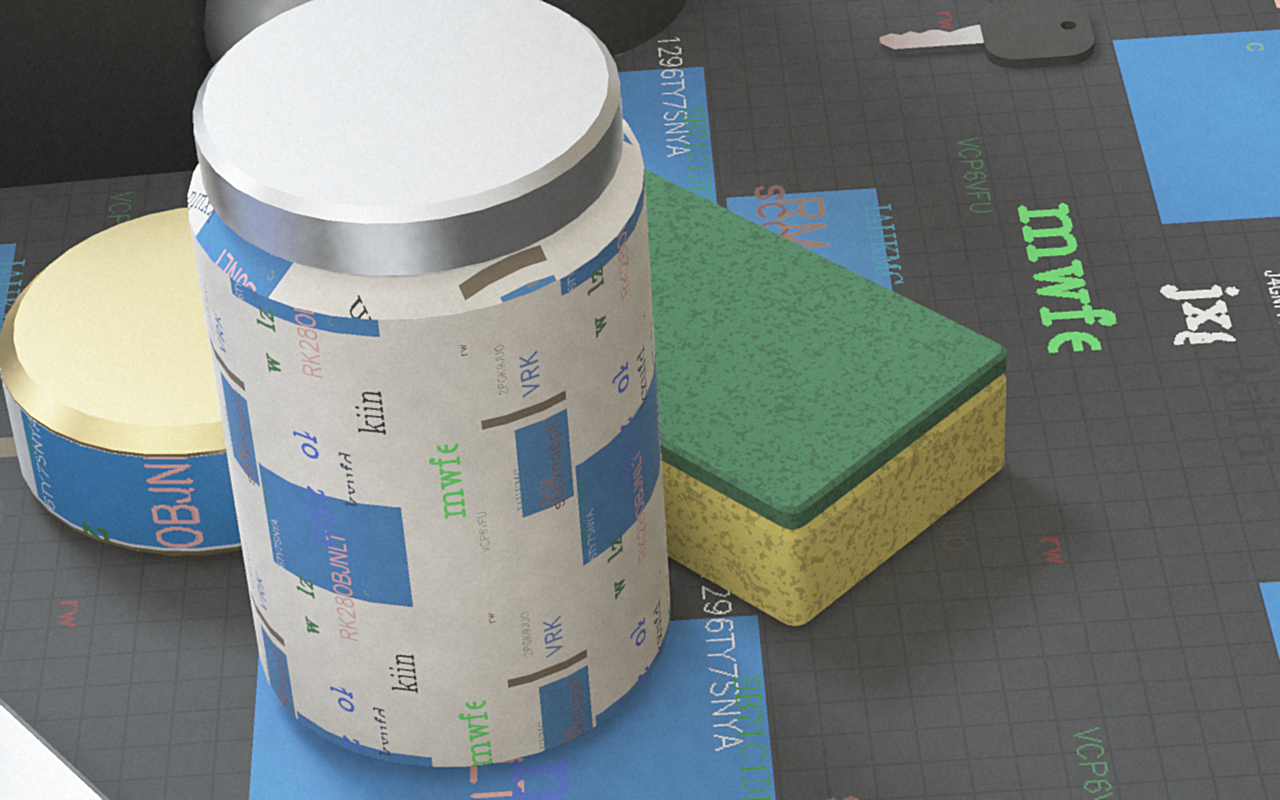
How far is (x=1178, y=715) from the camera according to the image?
0.672 metres

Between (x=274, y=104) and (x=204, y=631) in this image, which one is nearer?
(x=274, y=104)

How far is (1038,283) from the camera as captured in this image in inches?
30.79

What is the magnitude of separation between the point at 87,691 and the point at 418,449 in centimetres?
11.8

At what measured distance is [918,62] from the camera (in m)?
0.855

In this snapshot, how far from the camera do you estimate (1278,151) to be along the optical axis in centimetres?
81.8

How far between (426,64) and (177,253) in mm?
144

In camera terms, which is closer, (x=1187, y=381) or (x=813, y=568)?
(x=813, y=568)

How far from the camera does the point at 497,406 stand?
610 mm

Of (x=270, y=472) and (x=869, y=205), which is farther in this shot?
(x=869, y=205)

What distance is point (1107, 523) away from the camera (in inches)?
28.22

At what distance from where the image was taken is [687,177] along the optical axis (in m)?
0.821

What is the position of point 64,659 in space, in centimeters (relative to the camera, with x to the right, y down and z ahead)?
(-11.6, 5.2, 70.0)

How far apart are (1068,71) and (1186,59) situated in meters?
0.029

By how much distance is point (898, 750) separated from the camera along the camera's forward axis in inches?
26.30

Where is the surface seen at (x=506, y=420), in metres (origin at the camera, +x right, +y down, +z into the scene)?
(-0.024, 0.004, 0.613)

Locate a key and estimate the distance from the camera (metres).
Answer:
(1012,35), 0.857 metres

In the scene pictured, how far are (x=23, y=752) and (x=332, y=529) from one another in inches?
3.25
